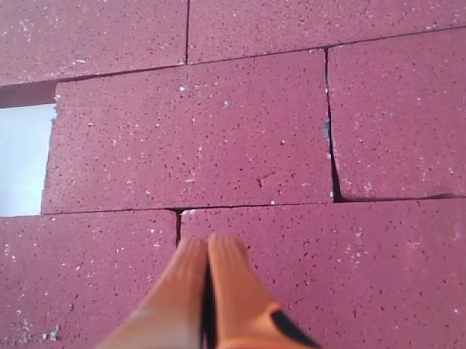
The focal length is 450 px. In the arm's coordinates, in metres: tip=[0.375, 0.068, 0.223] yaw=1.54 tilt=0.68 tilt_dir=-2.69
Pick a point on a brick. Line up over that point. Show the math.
Brick: pixel (391, 283)
Spot straight below the gripper: (306, 263)
Offset right in the picture ≈ 0.051 m
Offset up in the picture ≈ -0.010 m
Picture right, in the arm's axes = (cos(yaw), sin(yaw)) = (cos(1.54), sin(1.54)) = (0.031, 1.000)
Picture up, in the arm's axes = (-sin(yaw), cos(yaw)) = (-1.000, 0.031)
Move = offset right × picture right + offset up × picture up = 0.051 × (0.031, 1.000) + (-0.010) × (-1.000, 0.031) = (0.012, 0.051) m
New position = tip + move = (0.375, 0.068) + (0.012, 0.051) = (0.387, 0.119) m
Distance to move = √(0.012² + 0.051²) = 0.052 m
Lined up to begin with (within 0.02 m)? 0.052 ≥ 0.02, so no
